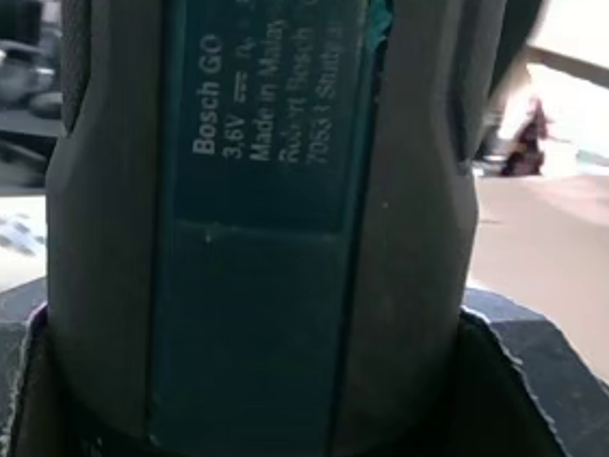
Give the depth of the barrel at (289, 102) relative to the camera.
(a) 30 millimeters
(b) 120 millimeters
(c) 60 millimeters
c
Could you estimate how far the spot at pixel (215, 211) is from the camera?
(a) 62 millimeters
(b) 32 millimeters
a
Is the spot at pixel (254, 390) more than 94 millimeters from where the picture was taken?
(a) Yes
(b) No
b
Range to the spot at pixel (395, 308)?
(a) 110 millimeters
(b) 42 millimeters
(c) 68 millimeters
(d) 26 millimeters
c
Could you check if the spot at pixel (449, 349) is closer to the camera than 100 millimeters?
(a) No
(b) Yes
b
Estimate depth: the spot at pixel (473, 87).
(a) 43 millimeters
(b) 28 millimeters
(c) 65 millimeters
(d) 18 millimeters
c
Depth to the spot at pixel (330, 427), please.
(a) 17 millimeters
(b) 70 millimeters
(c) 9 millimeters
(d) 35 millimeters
b
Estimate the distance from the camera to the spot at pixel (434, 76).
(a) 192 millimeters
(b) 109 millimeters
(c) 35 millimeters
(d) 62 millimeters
d
